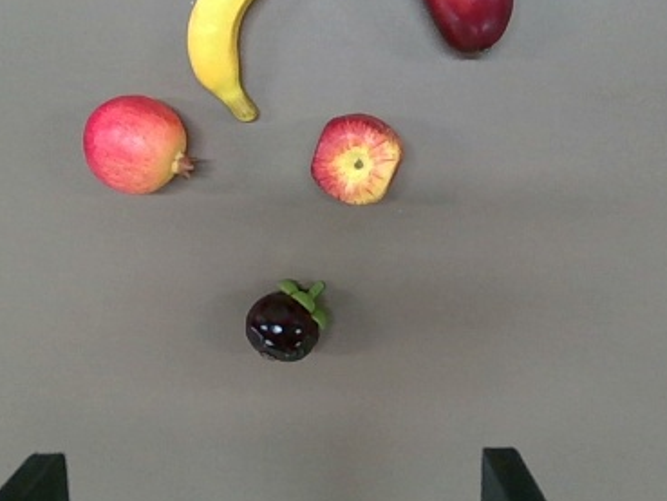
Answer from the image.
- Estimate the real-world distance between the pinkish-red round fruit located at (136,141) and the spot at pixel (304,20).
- 0.161 m
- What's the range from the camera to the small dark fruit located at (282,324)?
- 0.567 m
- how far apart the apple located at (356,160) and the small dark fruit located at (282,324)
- 0.149 m
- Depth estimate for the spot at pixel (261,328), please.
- 0.570 m
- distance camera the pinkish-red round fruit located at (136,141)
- 0.513 m
